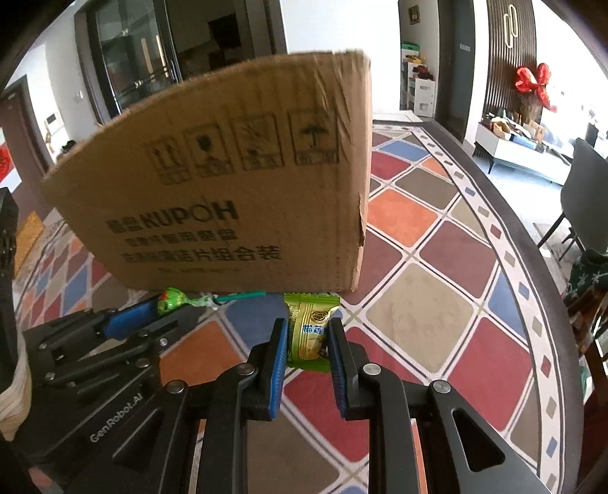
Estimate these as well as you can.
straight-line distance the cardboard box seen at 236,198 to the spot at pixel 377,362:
5.0 inches
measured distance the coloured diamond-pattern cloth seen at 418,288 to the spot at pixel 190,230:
6.4 inches
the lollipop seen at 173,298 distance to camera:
5.3 inches
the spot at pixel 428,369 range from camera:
5.0 inches
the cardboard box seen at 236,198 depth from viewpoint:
3.9 inches
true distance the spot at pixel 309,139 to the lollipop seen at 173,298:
4.9 inches
